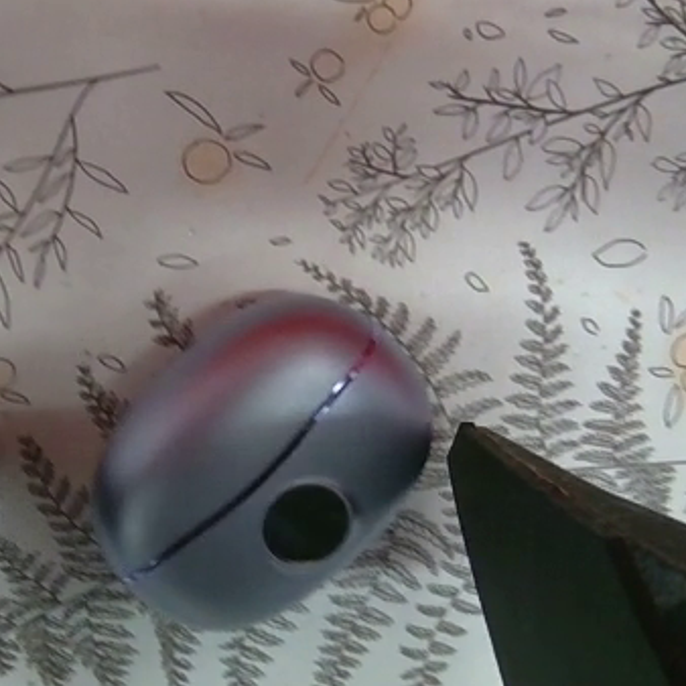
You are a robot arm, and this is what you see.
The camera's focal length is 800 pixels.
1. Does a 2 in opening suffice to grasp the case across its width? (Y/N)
N
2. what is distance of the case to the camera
5 in
